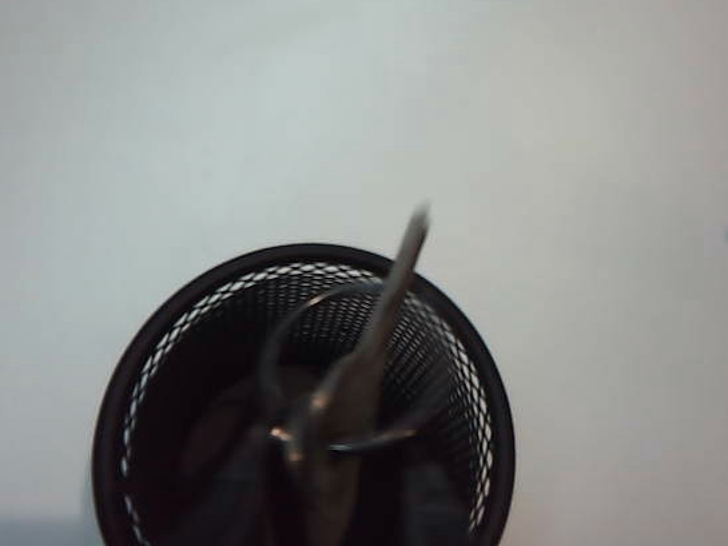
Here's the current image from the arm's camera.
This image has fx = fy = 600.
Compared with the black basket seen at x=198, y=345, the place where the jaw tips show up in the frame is lower.
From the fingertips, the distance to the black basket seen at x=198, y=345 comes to 0.072 m.
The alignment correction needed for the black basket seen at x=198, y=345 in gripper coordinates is 0.041 m to the left and 0.021 m down.
